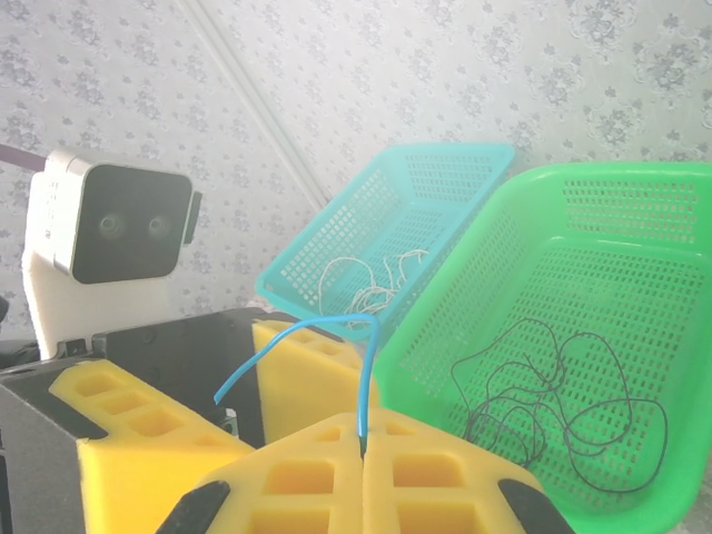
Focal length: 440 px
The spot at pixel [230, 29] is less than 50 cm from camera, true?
No.
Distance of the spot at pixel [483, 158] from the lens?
Approximately 62.3 cm.
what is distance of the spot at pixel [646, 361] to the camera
Approximately 40.8 cm.
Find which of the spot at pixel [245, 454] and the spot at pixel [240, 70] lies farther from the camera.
The spot at pixel [240, 70].
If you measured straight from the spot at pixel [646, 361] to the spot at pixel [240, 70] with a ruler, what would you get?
Approximately 77.9 cm.
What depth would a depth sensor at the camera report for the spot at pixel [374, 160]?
Approximately 74.0 cm.
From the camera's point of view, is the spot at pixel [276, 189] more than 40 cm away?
Yes.
